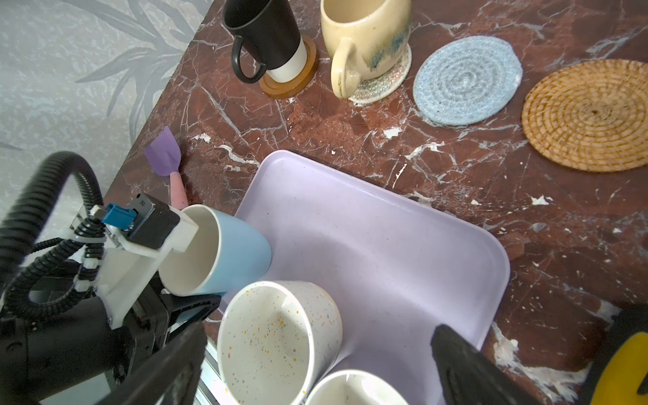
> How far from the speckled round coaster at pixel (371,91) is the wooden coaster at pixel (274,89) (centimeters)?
16.0 centimeters
